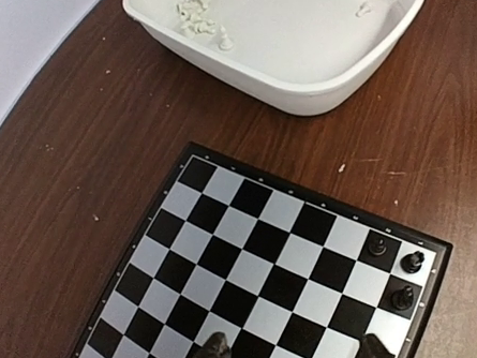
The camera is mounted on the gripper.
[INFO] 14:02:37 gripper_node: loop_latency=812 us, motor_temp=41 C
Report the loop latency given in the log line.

The loop latency is 812 us.

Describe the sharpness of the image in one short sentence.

The image is slightly soft and low in resolution, but the main objects are still clear.

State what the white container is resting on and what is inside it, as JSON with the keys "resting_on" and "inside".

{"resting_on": "brown wooden surface", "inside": "white pieces"}

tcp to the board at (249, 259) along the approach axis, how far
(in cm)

18.2 centimetres

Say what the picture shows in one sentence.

A black and white chessboard with a few black pieces on it sits on a brown wooden surface, near a white container holding white pieces.

